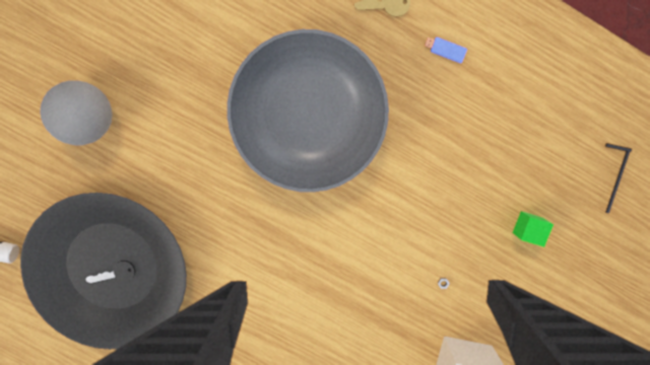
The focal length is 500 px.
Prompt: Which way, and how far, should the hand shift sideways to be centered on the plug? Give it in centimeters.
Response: Right 8.9 centimetres.

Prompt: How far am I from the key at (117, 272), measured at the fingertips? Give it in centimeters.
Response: 39.0 centimetres.

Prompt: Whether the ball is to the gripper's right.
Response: Nope.

